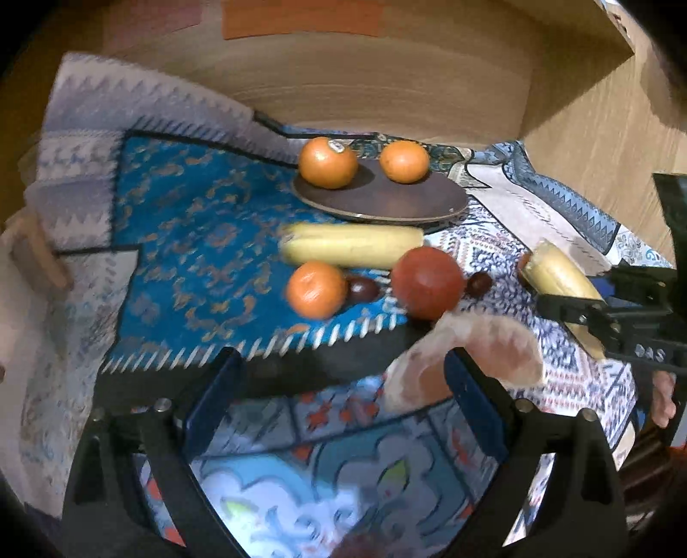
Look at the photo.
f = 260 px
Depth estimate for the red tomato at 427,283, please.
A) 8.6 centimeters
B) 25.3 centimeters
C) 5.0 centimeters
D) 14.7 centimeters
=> D) 14.7 centimeters
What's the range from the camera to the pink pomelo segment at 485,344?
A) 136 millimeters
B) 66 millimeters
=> A) 136 millimeters
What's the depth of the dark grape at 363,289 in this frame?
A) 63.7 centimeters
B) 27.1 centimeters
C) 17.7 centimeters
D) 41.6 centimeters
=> C) 17.7 centimeters
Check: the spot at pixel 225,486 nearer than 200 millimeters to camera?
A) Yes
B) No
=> A) Yes
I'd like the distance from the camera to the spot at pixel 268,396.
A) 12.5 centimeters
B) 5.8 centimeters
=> A) 12.5 centimeters
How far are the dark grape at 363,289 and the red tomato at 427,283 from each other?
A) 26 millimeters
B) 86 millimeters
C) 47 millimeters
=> C) 47 millimeters
